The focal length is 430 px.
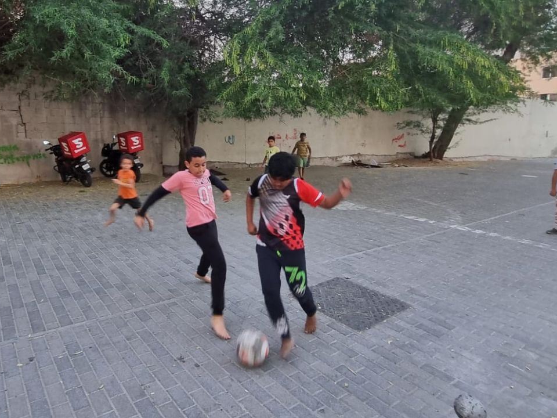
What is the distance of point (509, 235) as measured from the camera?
23.6 ft

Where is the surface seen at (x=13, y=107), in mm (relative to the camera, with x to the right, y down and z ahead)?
(-6941, -2663, 11353)

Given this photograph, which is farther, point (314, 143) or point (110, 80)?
point (314, 143)

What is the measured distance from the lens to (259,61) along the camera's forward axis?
8.41 meters

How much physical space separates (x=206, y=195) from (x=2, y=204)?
7.18 m

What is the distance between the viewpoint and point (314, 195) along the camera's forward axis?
314cm

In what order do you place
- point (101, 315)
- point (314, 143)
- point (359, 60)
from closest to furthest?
point (101, 315) < point (359, 60) < point (314, 143)

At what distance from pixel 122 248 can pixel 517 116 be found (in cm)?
2606

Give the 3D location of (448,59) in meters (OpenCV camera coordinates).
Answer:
(3.51, -3.09, 8.98)

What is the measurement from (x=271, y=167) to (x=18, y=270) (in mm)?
3790

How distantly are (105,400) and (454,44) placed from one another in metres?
9.36

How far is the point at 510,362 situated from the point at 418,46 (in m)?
7.25

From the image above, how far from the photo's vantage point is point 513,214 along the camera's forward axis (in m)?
8.93

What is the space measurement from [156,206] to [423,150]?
55.6 feet

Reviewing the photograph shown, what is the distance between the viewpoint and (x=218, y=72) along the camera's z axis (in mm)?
10056

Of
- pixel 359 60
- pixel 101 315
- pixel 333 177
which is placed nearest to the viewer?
pixel 101 315

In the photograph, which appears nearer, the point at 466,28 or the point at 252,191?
the point at 252,191

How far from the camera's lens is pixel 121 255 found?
5733 millimetres

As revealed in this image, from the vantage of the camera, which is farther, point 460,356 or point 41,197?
point 41,197

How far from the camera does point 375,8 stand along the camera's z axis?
843 centimetres

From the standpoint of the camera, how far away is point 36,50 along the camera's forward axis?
8.00 meters

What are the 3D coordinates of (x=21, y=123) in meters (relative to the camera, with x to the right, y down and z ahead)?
(-6.83, -2.26, 11.52)

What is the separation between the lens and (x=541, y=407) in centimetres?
283
